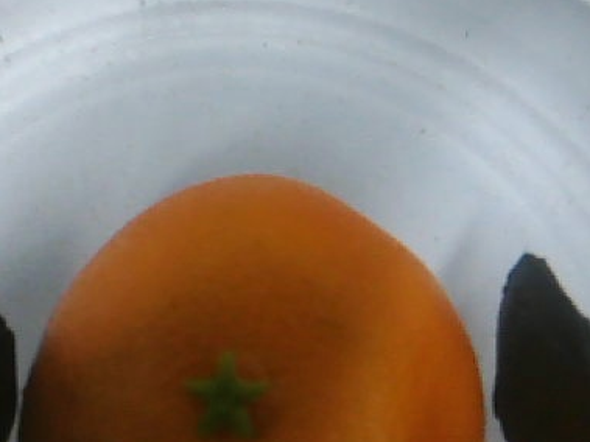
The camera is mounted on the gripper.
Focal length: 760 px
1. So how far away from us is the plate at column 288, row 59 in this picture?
17.2 cm
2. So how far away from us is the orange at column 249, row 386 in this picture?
10.2 cm
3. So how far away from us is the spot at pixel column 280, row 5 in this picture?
17.0 cm
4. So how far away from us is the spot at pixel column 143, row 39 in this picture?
17.1 cm
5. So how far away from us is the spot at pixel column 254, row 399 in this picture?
10.2 cm
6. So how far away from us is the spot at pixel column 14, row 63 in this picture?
16.7 cm
